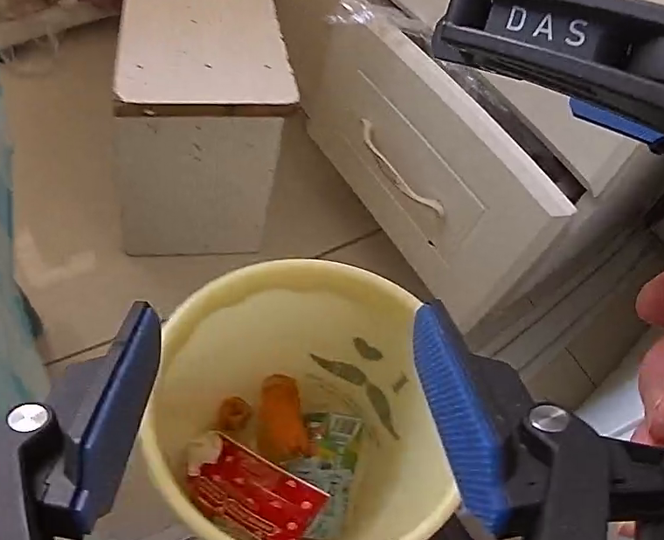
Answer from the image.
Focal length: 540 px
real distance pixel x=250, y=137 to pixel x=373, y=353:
24 centimeters.
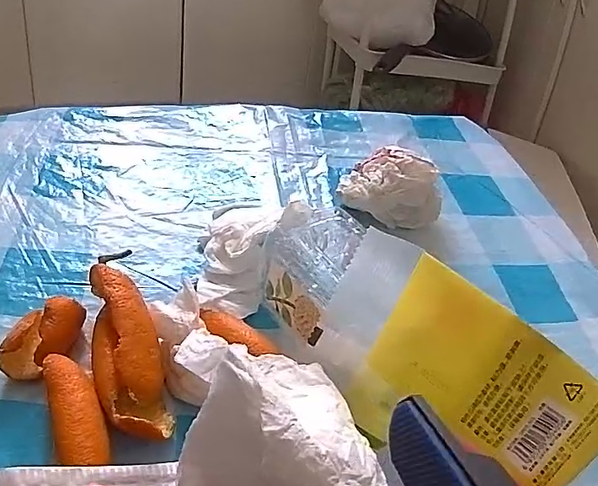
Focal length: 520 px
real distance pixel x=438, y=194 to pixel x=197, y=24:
91 centimeters.
